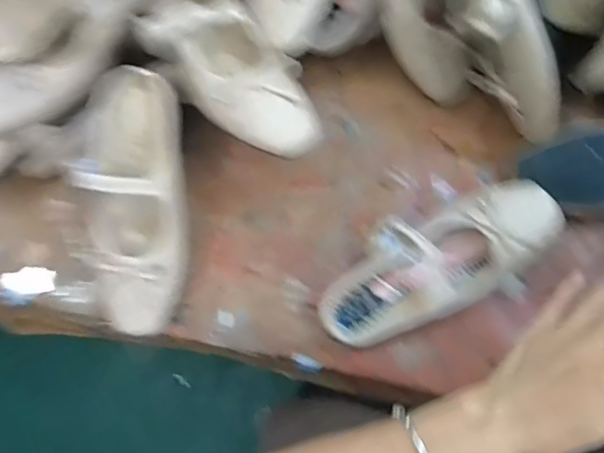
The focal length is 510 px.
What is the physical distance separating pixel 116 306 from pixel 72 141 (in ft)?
0.517

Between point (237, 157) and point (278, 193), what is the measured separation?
56 millimetres

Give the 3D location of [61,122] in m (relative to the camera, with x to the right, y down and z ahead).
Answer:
(-0.221, -0.097, 0.492)

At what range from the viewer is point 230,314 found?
0.502 metres

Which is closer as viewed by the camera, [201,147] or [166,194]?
[166,194]

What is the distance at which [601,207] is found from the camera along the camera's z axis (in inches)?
18.63

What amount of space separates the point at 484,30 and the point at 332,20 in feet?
0.546

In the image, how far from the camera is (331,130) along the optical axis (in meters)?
0.530

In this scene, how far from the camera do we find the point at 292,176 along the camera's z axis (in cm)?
53.0

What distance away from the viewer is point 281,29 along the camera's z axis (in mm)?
497

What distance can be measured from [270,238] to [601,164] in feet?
1.080

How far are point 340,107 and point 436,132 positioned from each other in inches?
4.13

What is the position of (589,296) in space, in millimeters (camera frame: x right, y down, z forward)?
(207, 50, 347)

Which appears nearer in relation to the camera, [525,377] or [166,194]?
[525,377]

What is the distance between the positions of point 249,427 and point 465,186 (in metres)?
0.864

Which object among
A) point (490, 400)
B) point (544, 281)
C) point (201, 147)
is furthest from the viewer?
point (201, 147)

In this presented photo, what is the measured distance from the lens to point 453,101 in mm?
517

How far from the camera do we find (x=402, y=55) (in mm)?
499

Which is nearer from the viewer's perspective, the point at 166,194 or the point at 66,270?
the point at 166,194

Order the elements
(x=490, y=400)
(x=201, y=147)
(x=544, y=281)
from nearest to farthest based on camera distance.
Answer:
(x=490, y=400) → (x=544, y=281) → (x=201, y=147)

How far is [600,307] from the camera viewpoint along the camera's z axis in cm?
33.9

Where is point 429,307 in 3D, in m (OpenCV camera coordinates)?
(0.117, 0.073, 0.449)

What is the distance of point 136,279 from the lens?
1.549 feet
